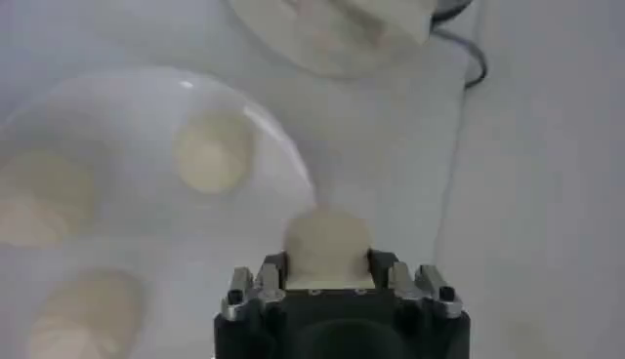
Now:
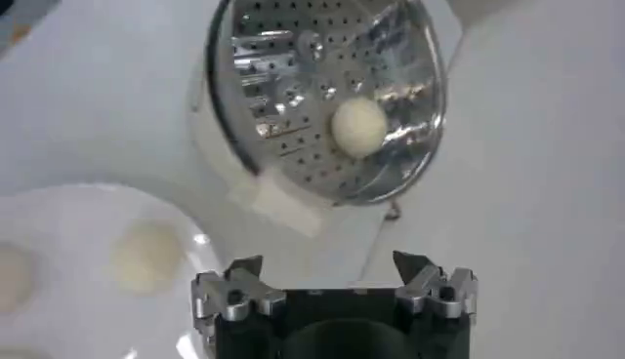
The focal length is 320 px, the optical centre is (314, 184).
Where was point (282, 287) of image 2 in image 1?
[378, 171]
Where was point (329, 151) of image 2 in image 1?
out of view
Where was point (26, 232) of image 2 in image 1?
[76, 136]
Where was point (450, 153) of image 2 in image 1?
out of view
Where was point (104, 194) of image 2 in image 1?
[149, 75]
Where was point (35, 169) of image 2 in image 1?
[63, 65]
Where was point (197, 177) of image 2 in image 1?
[248, 52]
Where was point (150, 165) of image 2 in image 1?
[191, 44]
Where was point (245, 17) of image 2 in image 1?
out of view
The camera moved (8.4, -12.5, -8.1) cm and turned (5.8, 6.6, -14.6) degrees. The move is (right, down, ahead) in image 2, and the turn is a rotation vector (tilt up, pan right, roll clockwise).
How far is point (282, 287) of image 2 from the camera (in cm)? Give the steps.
Same point in image 1: (378, 171)
Lens distortion: small
Corrected for the turn = (378, 171) rotated by (-5.8, -6.6, 14.6) degrees = (338, 215)
Parallax in y = 215 - 287 = -72 px
Pixels from centre = 215 - 184 = 31 px
Depth = (focal length × move down - pixels from centre × move ahead) / parallax = (320 × (-12.5) - 31 × (-8.1)) / (-72) = (-4000 - (-251.1)) / (-72) = -3748.9 / (-72) = 52.1 cm
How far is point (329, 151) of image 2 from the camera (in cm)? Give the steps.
Same point in image 1: out of view, so can't triangulate
Estimated depth ≈ 40.9 cm
